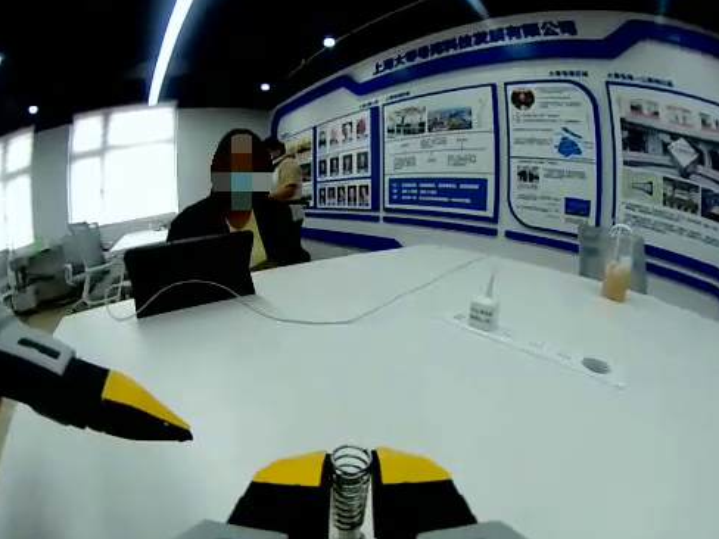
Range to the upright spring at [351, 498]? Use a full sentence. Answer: The upright spring at [351, 498] has a depth from the camera of 0.10 m.
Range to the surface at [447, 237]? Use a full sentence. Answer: The surface at [447, 237] has a depth from the camera of 2.47 m.
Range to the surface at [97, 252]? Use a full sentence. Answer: The surface at [97, 252] has a depth from the camera of 1.82 m.
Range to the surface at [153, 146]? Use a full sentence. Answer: The surface at [153, 146] has a depth from the camera of 3.50 m.
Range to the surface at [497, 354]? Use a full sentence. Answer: The surface at [497, 354] has a depth from the camera of 0.33 m.
